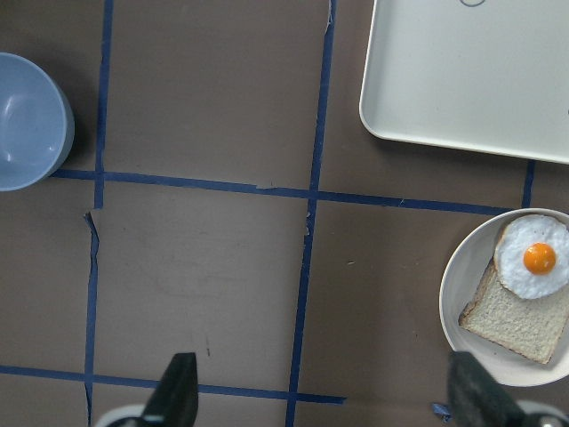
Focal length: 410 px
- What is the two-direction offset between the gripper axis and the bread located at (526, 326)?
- right by 25.3 cm, then down by 10.0 cm
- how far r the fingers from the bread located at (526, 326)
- 39.8 cm
